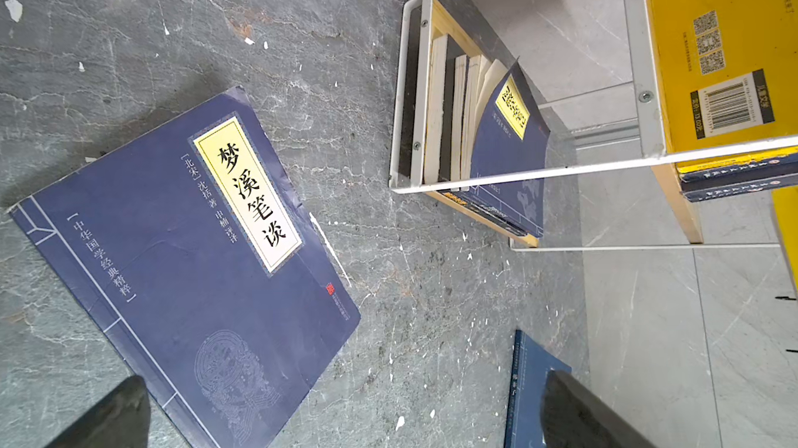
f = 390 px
Would the yellow label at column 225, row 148 be close enough for the gripper fingertips to reach if they can move at most 230 mm in a straight line?
(A) Yes
(B) No
-> (A)
Does the gripper undershoot the navy book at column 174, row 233 with its fingertips when it advances 70 mm in its pointing direction?
(A) Yes
(B) No
-> (A)
In terms of horizontal position, is the navy book to the right of the gripper?
(A) Yes
(B) No
-> (B)
If the robot picked up the yellow label and carried it over to the navy book, would it move up or down in the image?
(A) up
(B) down
-> (B)
